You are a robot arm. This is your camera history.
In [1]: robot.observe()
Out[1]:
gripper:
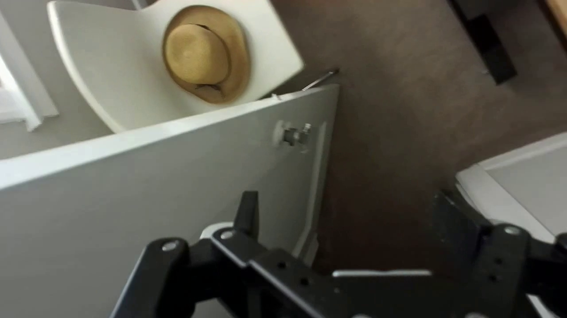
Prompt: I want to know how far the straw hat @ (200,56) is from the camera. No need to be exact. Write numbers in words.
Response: Ninety-nine centimetres

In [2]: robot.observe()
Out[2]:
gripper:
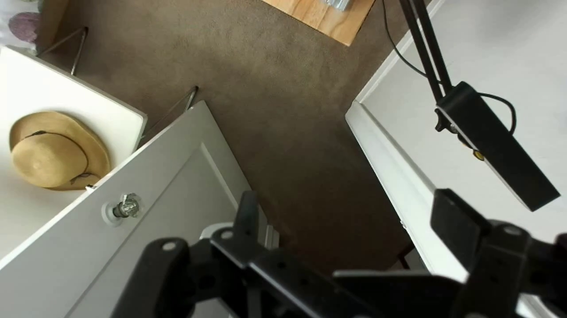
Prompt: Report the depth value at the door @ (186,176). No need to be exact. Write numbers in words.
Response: One hundred eight centimetres

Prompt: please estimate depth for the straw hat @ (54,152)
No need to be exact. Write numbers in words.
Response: One hundred three centimetres

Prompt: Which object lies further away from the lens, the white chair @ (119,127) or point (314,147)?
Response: Point (314,147)

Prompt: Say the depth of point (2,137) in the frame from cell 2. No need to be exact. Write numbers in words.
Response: One hundred twelve centimetres

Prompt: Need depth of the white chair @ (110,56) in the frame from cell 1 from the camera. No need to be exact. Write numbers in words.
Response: Ninety-three centimetres

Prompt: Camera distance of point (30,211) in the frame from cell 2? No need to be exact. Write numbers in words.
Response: One hundred five centimetres

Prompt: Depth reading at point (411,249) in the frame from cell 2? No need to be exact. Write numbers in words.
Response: One hundred ninety-one centimetres

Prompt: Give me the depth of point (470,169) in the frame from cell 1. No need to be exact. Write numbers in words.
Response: One hundred forty-four centimetres

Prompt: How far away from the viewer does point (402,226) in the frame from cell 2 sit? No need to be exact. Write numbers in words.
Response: One hundred eighty-four centimetres

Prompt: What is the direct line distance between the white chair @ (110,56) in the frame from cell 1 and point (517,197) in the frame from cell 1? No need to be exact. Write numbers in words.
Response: One hundred thirty-three centimetres

